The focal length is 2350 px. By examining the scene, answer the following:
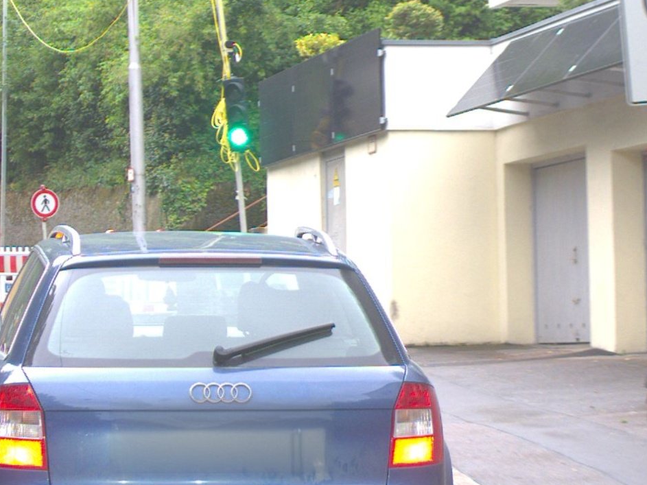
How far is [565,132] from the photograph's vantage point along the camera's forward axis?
25175 mm

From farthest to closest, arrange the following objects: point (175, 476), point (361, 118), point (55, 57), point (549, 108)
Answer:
point (55, 57)
point (361, 118)
point (549, 108)
point (175, 476)

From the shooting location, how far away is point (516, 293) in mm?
26458

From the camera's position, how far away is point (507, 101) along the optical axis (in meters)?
26.5

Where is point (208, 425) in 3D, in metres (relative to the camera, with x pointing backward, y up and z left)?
(-7.16, -0.55, 0.35)

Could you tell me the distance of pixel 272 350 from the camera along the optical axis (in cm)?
757

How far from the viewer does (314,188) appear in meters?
30.0

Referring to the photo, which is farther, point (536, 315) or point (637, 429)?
point (536, 315)

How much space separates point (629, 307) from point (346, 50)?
8.28 meters

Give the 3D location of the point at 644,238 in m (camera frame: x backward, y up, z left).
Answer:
(-23.44, 0.04, -3.18)

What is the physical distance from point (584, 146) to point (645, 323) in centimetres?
223

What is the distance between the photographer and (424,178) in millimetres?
26276

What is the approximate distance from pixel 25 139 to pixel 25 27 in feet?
6.60

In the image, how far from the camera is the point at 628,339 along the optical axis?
23.5 m

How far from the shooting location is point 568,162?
25995mm

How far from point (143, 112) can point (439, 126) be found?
12846 mm

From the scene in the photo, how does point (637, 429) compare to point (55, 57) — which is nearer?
point (637, 429)

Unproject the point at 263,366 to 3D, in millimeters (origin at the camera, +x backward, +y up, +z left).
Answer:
(-7224, -379, 185)

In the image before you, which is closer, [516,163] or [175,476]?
[175,476]

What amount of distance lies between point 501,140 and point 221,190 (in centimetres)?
1059

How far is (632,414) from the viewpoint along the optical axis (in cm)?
1674

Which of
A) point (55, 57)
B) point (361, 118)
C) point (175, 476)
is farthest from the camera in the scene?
point (55, 57)

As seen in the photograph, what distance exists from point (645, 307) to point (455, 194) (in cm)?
361
